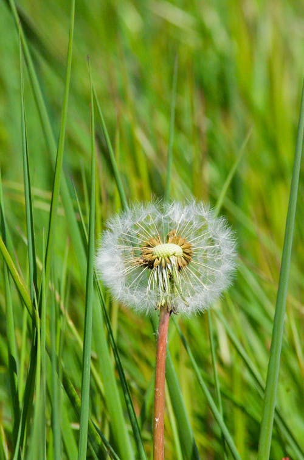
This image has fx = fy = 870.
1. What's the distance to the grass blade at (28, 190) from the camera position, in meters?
Somewhere near 0.285 m.
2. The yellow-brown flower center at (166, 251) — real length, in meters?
Roughly 0.016 m.
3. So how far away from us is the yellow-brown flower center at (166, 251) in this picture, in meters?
That's 0.269 m.
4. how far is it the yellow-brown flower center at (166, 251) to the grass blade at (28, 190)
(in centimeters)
My estimate is 5.2 cm.
